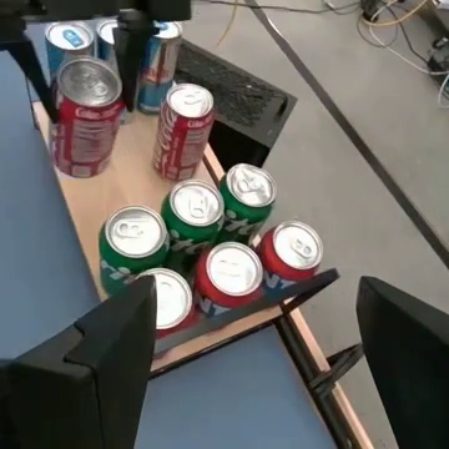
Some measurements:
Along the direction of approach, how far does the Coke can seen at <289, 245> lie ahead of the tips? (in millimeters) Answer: 282
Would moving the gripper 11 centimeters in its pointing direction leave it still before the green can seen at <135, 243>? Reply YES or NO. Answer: YES
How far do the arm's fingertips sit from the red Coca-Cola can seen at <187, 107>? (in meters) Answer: 0.395
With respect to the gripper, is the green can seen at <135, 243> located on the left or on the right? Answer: left
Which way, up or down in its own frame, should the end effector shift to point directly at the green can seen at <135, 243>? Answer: down
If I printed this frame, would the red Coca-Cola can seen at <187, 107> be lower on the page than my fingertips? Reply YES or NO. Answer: NO
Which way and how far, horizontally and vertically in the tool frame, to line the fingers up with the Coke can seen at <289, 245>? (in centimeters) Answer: 5.5 right, 10.6 down
